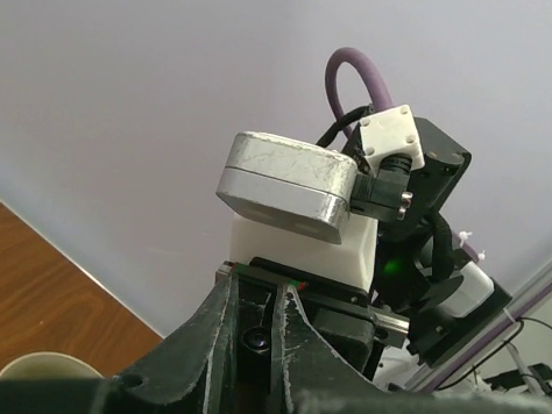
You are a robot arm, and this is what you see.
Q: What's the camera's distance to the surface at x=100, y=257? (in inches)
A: Around 31.4 in
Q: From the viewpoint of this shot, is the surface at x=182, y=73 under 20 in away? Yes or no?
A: No
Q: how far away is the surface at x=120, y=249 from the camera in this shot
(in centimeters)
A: Around 81.0 cm
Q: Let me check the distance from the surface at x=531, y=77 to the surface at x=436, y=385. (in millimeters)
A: Around 503 mm
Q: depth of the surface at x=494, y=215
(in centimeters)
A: Around 69.7 cm
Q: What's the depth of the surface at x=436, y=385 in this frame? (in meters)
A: Around 0.740 m
